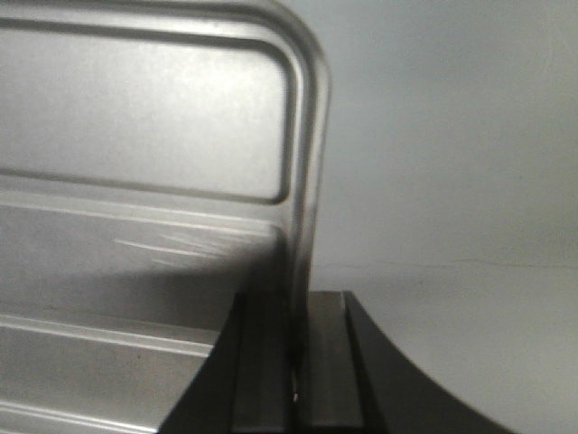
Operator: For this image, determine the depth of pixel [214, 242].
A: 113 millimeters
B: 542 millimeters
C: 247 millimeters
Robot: A: 113 millimeters
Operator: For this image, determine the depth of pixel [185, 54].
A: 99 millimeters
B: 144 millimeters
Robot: A: 99 millimeters
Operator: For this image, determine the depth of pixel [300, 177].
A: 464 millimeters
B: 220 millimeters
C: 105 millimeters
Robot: C: 105 millimeters
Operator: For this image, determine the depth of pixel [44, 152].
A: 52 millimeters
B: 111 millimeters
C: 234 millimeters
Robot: B: 111 millimeters
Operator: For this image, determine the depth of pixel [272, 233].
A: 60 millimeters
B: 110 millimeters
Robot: B: 110 millimeters
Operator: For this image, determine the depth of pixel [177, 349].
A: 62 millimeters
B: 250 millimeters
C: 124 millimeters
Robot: C: 124 millimeters
